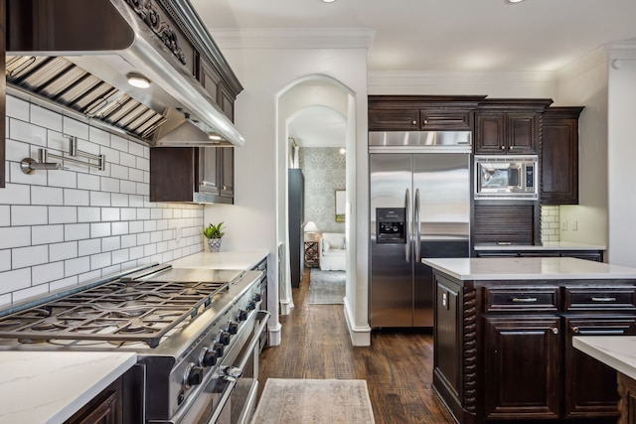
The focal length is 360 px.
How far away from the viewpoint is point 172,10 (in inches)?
78.9

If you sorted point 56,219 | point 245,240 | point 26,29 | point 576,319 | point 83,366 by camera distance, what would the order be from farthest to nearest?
point 245,240, point 576,319, point 56,219, point 26,29, point 83,366

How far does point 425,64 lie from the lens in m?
4.23

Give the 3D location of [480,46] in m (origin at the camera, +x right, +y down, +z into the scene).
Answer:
(1.69, -1.73, 3.75)

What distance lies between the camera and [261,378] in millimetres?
2734

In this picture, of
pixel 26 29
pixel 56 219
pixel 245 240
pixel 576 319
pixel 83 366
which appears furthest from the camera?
pixel 245 240

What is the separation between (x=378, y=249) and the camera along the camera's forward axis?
381 centimetres

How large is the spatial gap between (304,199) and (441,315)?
5920mm

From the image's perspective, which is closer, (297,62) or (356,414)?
(356,414)

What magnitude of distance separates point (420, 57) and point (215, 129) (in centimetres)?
310

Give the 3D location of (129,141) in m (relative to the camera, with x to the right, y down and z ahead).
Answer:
(-1.08, -0.40, 2.06)

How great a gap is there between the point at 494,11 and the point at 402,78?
1509mm

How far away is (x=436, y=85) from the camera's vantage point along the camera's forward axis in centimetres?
454

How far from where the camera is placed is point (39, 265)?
54.6 inches

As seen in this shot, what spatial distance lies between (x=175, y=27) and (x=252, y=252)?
1872 millimetres

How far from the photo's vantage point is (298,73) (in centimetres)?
343

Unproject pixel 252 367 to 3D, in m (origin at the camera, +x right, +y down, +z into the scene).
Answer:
(-0.36, 0.87, 2.01)

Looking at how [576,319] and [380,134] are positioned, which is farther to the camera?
[380,134]

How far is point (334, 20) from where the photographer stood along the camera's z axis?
3164 millimetres

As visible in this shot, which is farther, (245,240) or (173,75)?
(245,240)

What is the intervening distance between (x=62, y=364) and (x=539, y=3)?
150 inches

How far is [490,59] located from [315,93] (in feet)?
6.89

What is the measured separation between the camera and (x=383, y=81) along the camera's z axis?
14.8 feet
